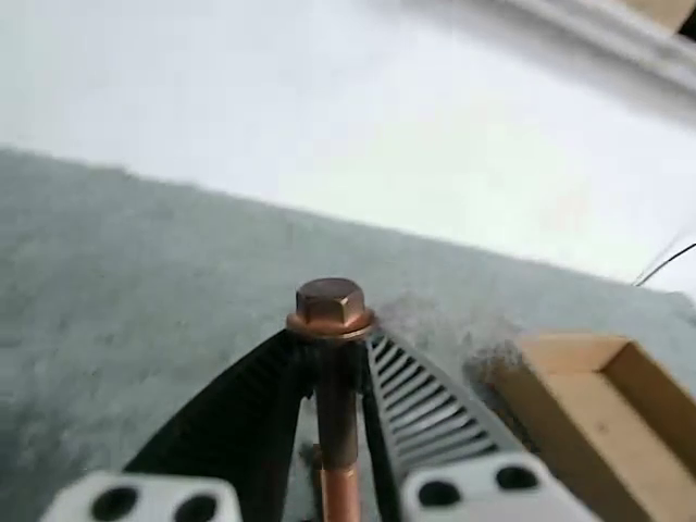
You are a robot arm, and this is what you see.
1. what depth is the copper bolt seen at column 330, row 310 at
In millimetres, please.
110 millimetres
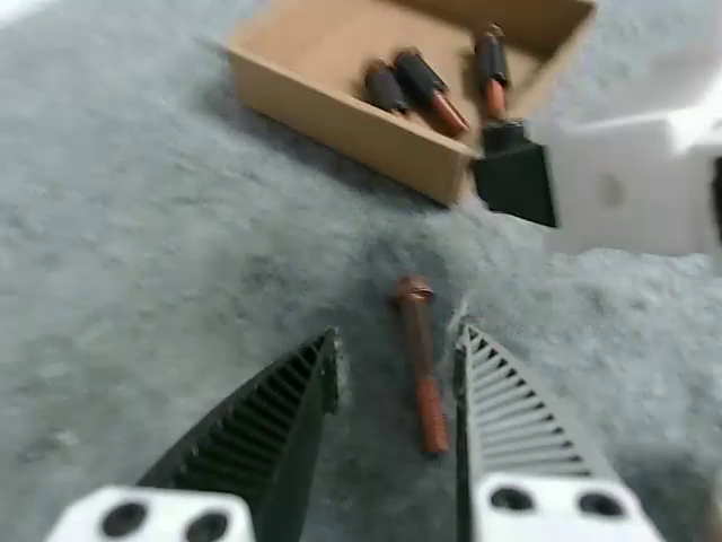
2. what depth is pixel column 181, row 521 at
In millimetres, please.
70 millimetres
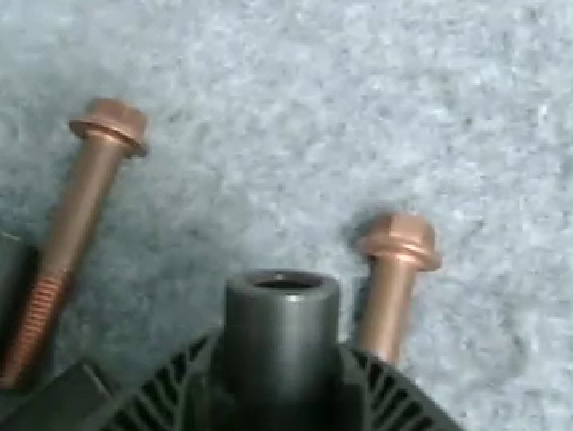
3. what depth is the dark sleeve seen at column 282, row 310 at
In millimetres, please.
110 millimetres
